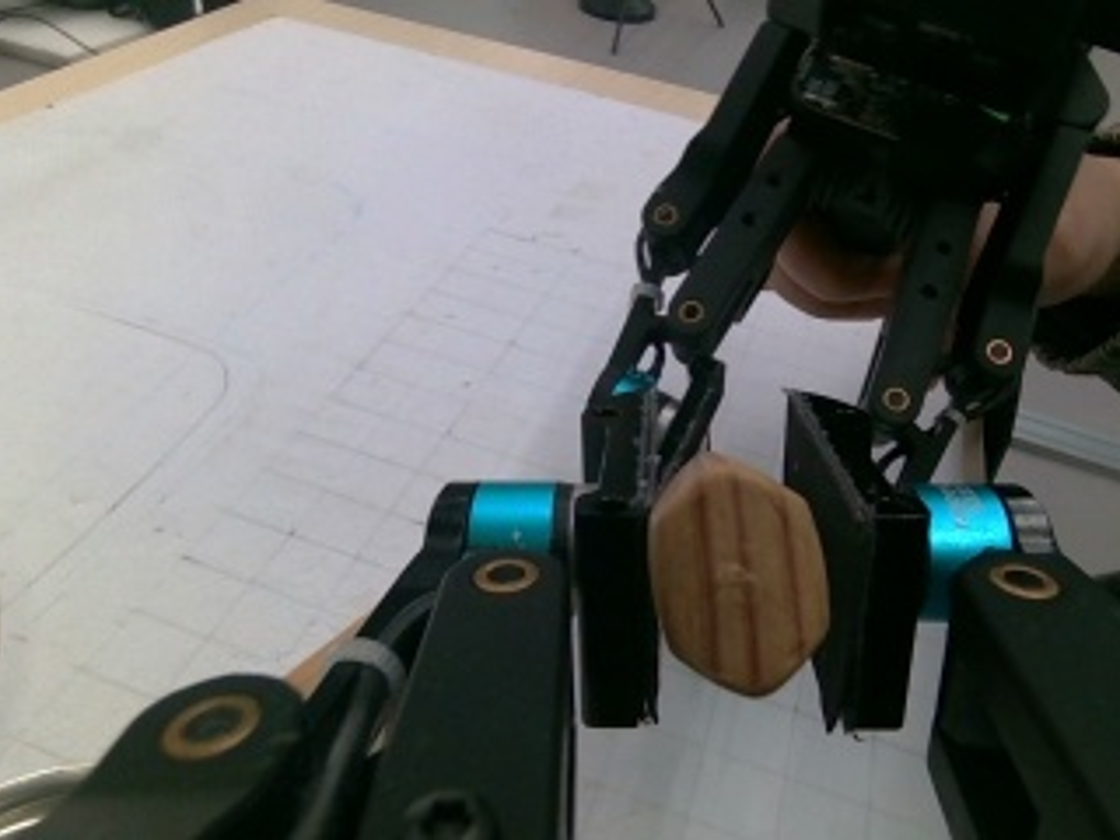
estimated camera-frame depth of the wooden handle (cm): 7.5
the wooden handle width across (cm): 1.7
